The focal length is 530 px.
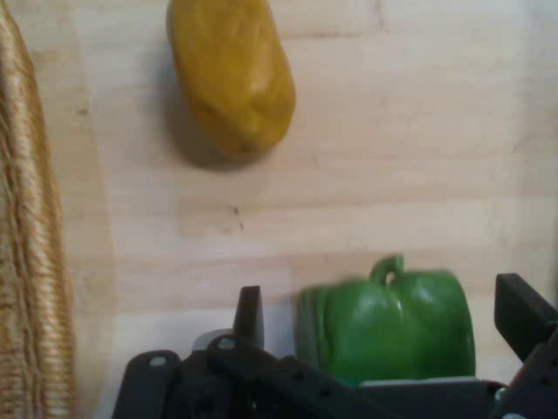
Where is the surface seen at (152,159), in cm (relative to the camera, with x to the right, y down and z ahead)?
(-6.7, -2.6, 27.8)

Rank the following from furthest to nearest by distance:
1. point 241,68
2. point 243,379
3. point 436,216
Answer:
point 436,216 → point 241,68 → point 243,379

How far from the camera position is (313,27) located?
0.299 metres

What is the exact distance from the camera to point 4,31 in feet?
0.692

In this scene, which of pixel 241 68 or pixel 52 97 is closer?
pixel 241 68

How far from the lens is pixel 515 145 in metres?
0.284

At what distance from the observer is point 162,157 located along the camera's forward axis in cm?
27.8

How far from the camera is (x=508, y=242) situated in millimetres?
271

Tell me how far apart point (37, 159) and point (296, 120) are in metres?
0.133

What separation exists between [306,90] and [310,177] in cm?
5.0

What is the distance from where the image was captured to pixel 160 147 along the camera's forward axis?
0.918ft

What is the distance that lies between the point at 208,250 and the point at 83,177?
0.250 feet

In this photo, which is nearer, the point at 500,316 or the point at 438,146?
the point at 500,316

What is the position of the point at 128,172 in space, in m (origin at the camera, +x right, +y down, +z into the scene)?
(-0.079, -0.019, 0.276)

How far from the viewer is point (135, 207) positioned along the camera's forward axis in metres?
0.272

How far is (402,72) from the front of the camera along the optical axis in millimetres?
293

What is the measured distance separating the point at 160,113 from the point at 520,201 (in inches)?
7.67
